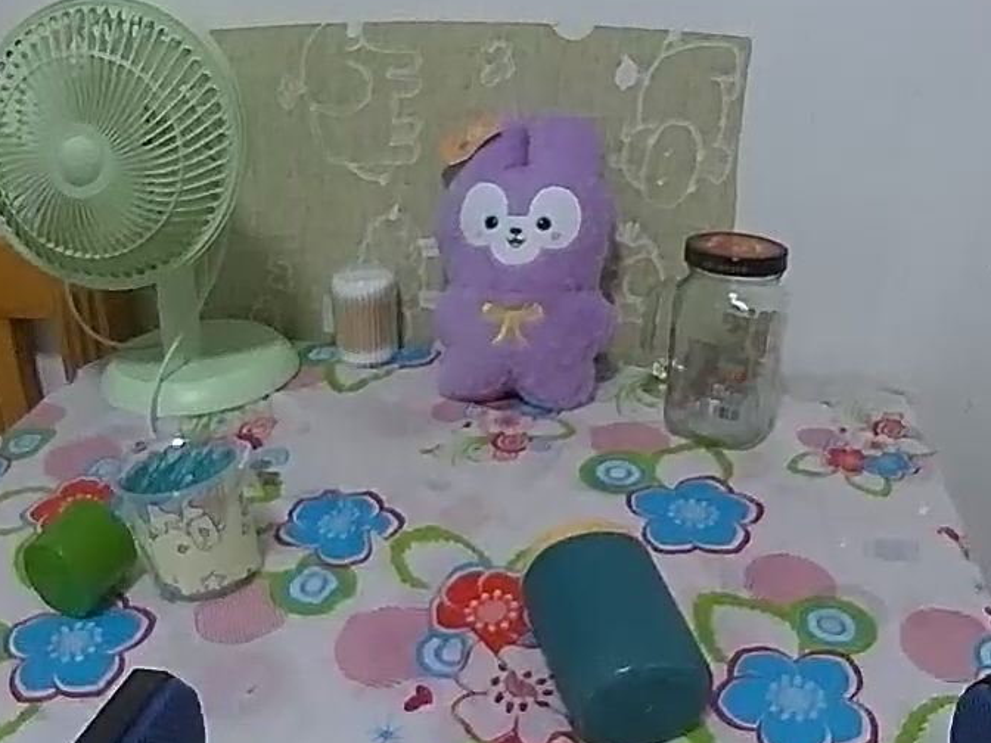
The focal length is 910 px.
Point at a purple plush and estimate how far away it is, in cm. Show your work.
Pixel: (527, 211)
Edge pixels: (525, 120), (525, 400)
Size in pixels = 400 − 120 = 280 px
Actual size ≈ 22.1 cm
Depth = focal length × actual size ÷ size in pixels = 910 × 22.1 ÷ 280 = 71.8 cm
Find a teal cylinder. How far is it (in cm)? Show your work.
Pixel: (609, 630)
Edge pixels: (549, 667), (681, 612)
Size in pixels = √((681 − 549)² + (667 − 612)²) = 143 px
Actual size ≈ 6.2 cm
Depth = focal length × actual size ÷ size in pixels = 910 × 6.2 ÷ 143 = 39.5 cm
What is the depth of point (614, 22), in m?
0.666
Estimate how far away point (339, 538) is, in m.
0.525
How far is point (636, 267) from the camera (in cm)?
74.7
